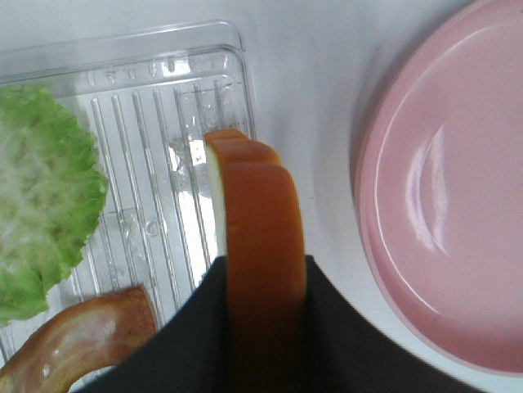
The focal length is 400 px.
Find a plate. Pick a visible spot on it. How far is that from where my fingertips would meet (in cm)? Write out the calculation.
Where the fingertips would meet: pixel (259, 284), depth: about 12.1 cm
Plate: pixel (440, 179), depth: about 23.1 cm
Forward = object depth - fingertip depth = 23.1 - 12.1 = 11.0 cm
Right of the fingertips: about 10.3 cm
Down from the fingertips: about -3.1 cm
Straight-line distance = sqrt(forward^2 + right^2 + down^2) = sqrt(11.0^2 + 10.3^2 + (-3.1)^2) = 15.4 cm
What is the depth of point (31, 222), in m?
0.197
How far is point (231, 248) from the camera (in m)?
0.090
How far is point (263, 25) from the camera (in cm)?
21.9
